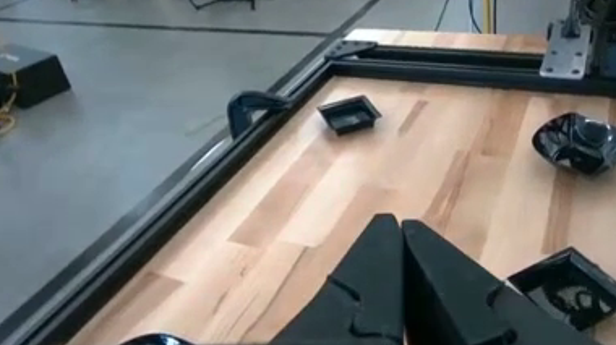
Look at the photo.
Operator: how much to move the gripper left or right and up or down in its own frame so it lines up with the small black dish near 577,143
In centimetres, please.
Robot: 19.7 cm to the right / 10.9 cm down
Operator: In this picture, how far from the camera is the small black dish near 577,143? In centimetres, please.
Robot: 49.7 cm
